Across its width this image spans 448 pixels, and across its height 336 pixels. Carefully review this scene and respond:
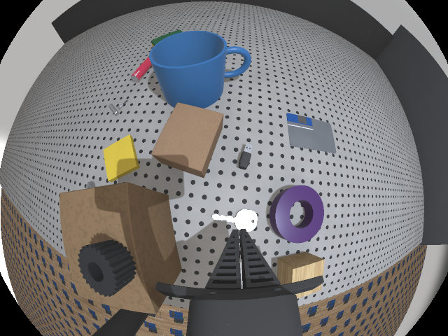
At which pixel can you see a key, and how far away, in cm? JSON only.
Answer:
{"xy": [240, 219], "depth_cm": 16.1}

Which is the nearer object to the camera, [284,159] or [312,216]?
[312,216]

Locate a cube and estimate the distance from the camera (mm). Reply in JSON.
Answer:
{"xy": [300, 269], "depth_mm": 114}

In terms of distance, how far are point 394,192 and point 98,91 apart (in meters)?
0.656

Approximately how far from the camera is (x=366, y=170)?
0.190 metres

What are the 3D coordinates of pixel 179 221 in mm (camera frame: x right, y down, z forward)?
(-49, 60, 160)

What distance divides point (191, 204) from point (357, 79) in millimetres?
510

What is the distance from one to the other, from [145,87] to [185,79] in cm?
11.7

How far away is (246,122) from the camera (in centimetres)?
19.5

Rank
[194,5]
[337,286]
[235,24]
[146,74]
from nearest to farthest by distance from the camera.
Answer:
[337,286]
[146,74]
[235,24]
[194,5]

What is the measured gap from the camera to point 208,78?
0.149 metres

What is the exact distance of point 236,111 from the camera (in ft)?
0.652

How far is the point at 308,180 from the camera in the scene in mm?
179

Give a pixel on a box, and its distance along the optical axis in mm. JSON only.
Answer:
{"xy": [189, 139], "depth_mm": 148}

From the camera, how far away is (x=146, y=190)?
0.349ft

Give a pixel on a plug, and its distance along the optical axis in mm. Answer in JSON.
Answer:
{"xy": [245, 156], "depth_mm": 170}

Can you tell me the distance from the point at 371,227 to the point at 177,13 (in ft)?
2.446

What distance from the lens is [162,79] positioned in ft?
0.470

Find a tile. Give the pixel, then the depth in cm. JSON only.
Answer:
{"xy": [120, 158], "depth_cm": 16.5}

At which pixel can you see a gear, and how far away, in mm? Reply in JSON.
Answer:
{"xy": [110, 265], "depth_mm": 48}

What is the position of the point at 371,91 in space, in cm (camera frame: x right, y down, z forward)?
(43.4, -22.8, 26.1)

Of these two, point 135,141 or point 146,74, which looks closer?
point 135,141

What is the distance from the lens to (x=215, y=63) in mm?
135
